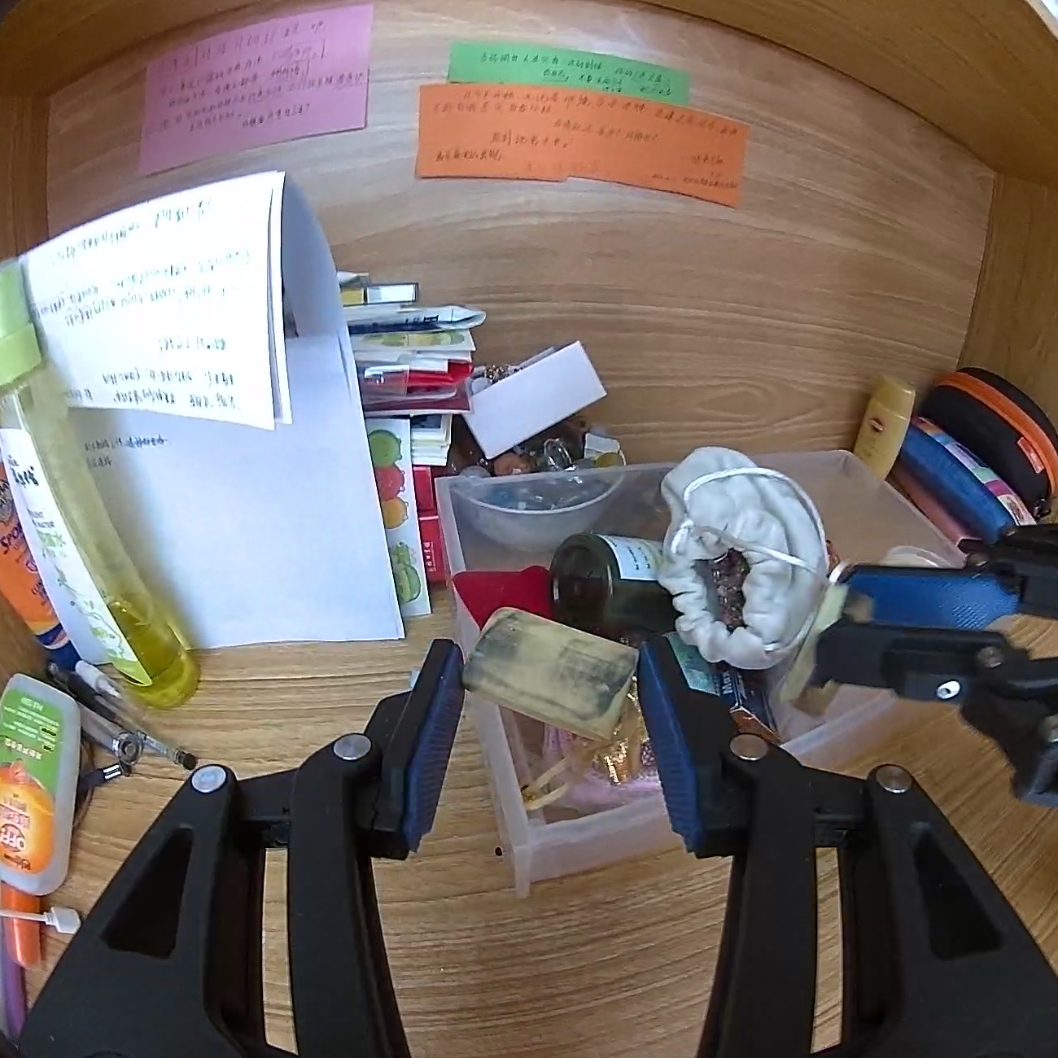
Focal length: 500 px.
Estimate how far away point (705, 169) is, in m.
0.25
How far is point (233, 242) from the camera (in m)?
0.09
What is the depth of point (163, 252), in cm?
9.0
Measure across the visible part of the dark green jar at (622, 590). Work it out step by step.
True size ≈ 4.8 cm
Opposite edges: (550, 581), (669, 596)
Size in pixels = √((669 − 550)² + (596 − 581)²) = 120 px
